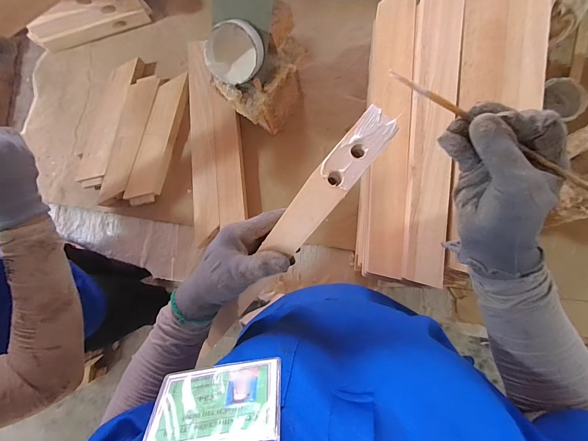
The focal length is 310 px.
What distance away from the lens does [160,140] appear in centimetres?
69.4

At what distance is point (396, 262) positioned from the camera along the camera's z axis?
1.412 feet

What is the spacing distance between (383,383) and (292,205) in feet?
0.521

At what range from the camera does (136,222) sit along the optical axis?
70.5 cm

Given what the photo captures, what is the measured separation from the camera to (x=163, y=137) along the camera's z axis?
0.695 meters

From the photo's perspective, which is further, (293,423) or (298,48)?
(298,48)

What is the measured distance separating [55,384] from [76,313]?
0.282 ft

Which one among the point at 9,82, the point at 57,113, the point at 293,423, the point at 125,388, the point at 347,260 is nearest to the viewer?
the point at 293,423

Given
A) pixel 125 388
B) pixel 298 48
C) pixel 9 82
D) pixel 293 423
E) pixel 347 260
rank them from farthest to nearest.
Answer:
pixel 9 82
pixel 347 260
pixel 298 48
pixel 125 388
pixel 293 423

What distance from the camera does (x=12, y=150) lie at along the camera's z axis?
346 millimetres

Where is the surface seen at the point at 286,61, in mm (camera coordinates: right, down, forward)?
(-12, -270, 557)

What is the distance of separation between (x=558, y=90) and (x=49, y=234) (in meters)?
0.834

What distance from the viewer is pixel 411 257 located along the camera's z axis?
1.324ft

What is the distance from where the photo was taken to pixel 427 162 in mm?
414

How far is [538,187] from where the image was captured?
0.749 ft

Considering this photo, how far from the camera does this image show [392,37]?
474 millimetres

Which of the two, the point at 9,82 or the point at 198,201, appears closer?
the point at 198,201

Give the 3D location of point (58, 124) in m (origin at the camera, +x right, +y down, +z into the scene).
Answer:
(-0.535, -0.215, 0.741)

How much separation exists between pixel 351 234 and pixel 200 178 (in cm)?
33.2

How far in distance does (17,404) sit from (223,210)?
16.26 inches

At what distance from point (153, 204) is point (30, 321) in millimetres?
366

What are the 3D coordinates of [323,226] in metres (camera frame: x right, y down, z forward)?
(0.062, 0.014, 0.649)

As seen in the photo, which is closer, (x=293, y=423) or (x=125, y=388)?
(x=293, y=423)
